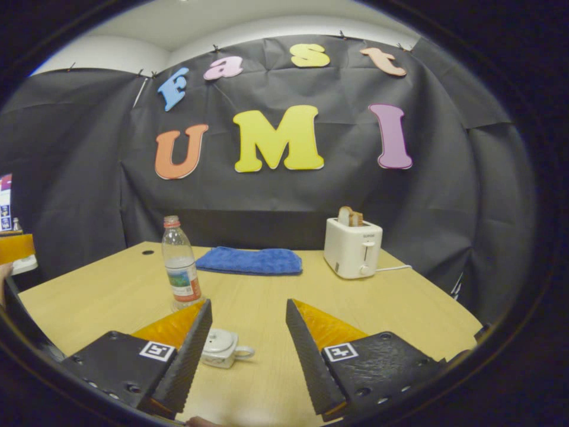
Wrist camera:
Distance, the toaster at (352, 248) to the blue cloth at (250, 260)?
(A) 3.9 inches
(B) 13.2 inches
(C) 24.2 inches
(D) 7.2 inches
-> B
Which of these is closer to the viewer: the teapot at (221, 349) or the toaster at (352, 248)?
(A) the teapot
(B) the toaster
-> A
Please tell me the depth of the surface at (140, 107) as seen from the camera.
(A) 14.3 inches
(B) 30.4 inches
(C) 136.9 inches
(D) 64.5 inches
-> B
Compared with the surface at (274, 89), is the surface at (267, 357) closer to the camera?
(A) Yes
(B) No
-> A
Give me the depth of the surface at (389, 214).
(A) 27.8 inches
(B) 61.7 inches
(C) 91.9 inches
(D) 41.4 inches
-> A
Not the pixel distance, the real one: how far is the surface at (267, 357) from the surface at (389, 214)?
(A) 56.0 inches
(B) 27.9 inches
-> B
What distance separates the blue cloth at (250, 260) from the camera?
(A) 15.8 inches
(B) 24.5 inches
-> B
